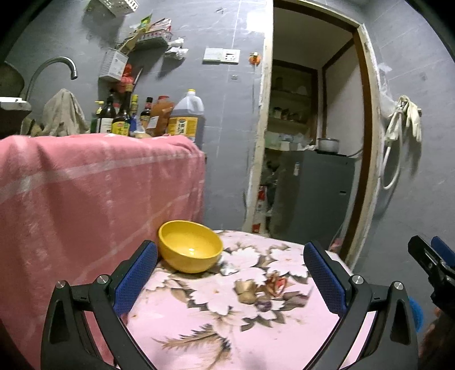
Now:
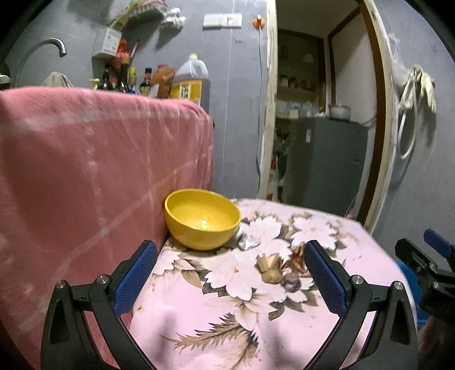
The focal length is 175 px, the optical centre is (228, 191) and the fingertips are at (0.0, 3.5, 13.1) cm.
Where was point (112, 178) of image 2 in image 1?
[122, 212]
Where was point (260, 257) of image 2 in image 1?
[238, 282]
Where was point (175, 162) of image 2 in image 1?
[170, 196]
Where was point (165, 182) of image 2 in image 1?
[161, 213]
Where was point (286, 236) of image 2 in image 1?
[262, 265]
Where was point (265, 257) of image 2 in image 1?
[242, 281]
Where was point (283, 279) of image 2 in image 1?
[256, 300]
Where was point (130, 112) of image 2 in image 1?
[137, 160]
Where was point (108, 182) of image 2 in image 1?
[119, 216]
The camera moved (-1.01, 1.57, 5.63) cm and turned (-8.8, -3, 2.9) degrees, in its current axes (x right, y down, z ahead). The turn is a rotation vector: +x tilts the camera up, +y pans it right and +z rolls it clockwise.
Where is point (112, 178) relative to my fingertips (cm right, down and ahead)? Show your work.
In image 1: (122, 212)
Lens distortion: large, but it mostly cancels out here
With the camera's turn undone = (122, 212) rotated by (8.8, 3, -2.9) degrees = (135, 190)
Parallax in x = 135 - 112 = 23 px
Pixels from centre = 135 - 228 = -93 px
Depth = (focal length · move right - pixels from centre · move ahead) / parallax = (175 · (-1.01) - (-93) · 5.63) / 23 = (-176.75 - (-523.59)) / 23 = 346.84 / 23 = 15.1 cm
Right of the camera ≈ -12.0 cm
Down from the camera ≈ -1.3 cm
From the fingertips = (right, down, depth) - fingertips = (-12.0, -1.3, 15.1) - (0.0, 3.5, 13.1) = (-12.0, -4.8, 2.0) cm
Would the fingertips close on that exact spot? no
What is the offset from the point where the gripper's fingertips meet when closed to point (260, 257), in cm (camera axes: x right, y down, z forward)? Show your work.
In image 1: (238, 282)
Lens distortion: too large to triangulate
Depth by eye ≈ 26.6 cm
Right of the camera ≈ 5.2 cm
Down from the camera ≈ 10.7 cm
From the fingertips = (right, down, depth) - fingertips = (5.2, 10.7, 26.6) - (0.0, 3.5, 13.1) = (5.2, 7.2, 13.5) cm
Would the fingertips close on that exact spot? no
